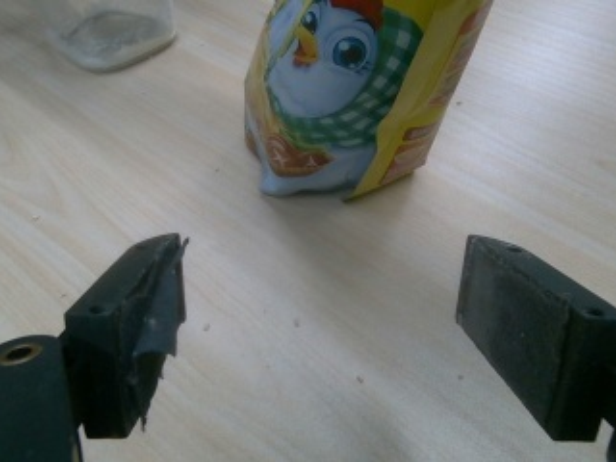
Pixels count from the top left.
Determine the distance from the yellow pouch at (357, 95) to pixel (147, 387). [cm] Roughly is fine.
=> 10
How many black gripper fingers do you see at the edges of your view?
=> Two gripper fingers.
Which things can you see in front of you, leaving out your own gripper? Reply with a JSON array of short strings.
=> ["packet with a cartoon bird", "clear container", "light wooden surface"]
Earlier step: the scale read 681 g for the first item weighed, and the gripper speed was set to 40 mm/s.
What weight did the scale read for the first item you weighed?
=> The scale read 681 g for the first item.
distance from camera to the yellow pouch at (357, 95) (cm)? Roughly is fine.
=> 14
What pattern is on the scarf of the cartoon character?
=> The scarf has a green and white checked pattern.
Would you say pixel (141, 135) lies more than 10 centimetres from where the camera is? Return a boolean.
=> True
